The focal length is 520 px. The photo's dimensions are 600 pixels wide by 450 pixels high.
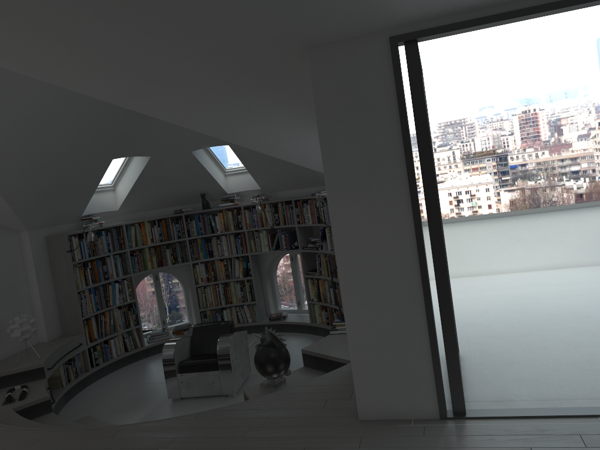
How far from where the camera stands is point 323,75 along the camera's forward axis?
10.8 feet

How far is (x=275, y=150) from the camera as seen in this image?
4699mm

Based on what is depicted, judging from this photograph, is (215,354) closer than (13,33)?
No

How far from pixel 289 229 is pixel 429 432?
5011 mm

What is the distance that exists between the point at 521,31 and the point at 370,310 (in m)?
17.4

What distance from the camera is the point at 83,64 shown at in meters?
3.39

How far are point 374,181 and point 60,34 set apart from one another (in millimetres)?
2101

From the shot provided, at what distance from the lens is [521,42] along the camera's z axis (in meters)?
17.7

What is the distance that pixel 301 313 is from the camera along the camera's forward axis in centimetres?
835

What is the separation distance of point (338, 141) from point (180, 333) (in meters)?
5.80

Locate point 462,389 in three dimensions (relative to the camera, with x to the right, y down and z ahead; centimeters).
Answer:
(102, 113, 327)

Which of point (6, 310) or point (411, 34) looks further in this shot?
point (6, 310)

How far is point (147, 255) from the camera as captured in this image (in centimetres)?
794

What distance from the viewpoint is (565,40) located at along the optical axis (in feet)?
55.4

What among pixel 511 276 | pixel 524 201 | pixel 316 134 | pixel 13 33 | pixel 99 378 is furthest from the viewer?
pixel 524 201

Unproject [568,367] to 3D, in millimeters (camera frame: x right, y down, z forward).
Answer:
(1942, 1147, 3763)

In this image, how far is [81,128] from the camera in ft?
18.1

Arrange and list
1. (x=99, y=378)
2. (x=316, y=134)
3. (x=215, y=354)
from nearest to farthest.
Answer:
(x=316, y=134)
(x=215, y=354)
(x=99, y=378)

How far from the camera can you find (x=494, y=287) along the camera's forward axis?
20.5ft

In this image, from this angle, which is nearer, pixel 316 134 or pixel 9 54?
pixel 9 54

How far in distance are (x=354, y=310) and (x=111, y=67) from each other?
2.26m

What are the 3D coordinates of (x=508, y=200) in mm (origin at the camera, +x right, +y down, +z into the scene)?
(7491, -334, 18625)

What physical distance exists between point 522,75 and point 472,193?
4.43 meters
